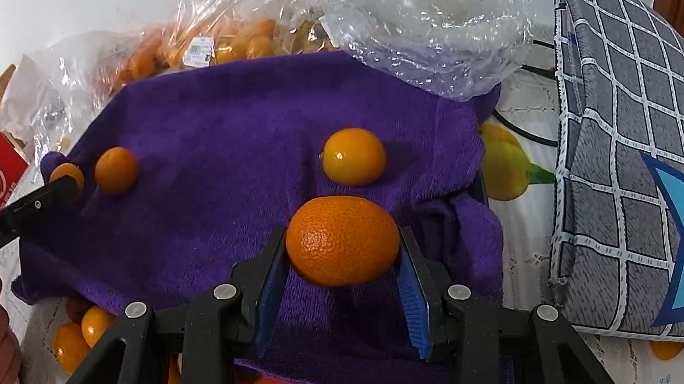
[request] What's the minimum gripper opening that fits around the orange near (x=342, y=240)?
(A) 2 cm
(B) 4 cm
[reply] B
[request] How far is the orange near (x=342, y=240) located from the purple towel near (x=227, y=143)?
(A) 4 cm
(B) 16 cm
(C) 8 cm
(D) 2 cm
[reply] B
